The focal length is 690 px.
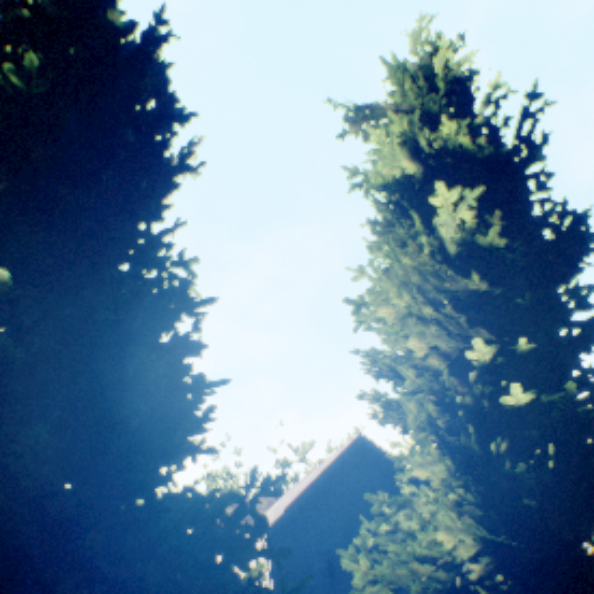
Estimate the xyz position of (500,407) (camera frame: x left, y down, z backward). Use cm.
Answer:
(-279, 155, -944)

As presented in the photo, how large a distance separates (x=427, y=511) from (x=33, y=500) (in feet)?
18.6

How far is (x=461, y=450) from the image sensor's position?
9.25 m

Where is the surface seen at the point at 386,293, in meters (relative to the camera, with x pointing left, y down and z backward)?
(-1.30, -0.01, -10.18)

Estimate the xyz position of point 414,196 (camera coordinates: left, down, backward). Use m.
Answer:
(-1.85, -1.54, -11.25)

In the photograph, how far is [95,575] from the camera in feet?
17.2

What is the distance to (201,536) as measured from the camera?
18.5ft

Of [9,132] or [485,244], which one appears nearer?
[9,132]

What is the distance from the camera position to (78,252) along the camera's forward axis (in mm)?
7336

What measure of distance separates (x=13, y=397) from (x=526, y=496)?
20.0 ft

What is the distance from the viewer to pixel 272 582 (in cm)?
3002

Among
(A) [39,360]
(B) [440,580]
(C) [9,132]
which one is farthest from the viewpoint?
(B) [440,580]

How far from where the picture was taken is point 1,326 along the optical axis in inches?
224

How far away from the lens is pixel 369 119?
41.1 ft

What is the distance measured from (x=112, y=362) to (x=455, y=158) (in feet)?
22.3

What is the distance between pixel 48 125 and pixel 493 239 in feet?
18.9

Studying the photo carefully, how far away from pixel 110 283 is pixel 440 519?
5.42 meters

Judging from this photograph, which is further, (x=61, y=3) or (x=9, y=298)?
(x=61, y=3)

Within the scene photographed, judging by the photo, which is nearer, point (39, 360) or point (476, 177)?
point (39, 360)

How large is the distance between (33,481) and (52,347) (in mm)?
1176

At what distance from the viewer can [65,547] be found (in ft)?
18.8

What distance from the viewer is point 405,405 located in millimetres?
8679

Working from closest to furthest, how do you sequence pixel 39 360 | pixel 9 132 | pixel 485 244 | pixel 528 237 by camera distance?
pixel 39 360 → pixel 9 132 → pixel 485 244 → pixel 528 237
